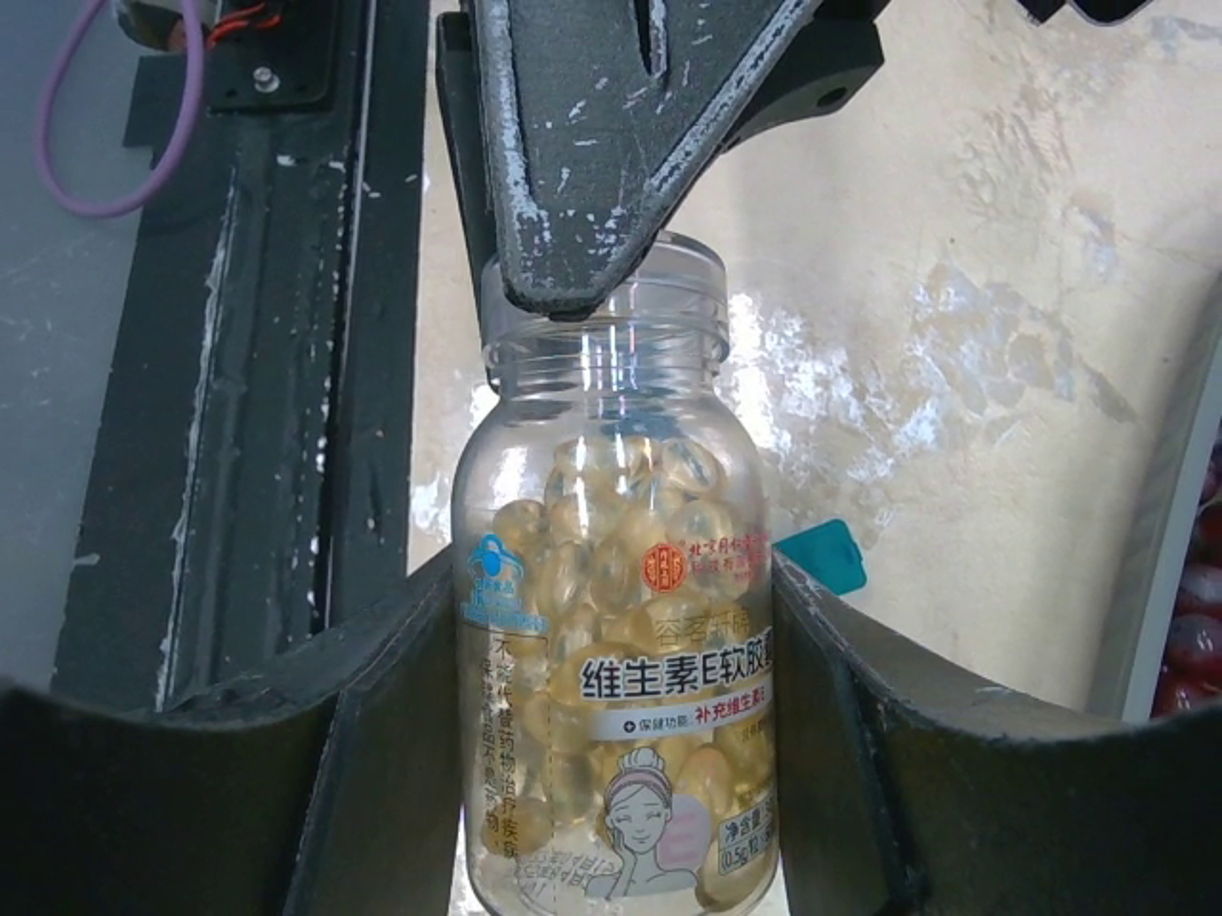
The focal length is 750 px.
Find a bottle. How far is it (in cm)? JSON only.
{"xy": [608, 510], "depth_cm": 10.2}
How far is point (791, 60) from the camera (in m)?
0.160
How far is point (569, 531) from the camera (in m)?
0.102
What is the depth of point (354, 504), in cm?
34.8
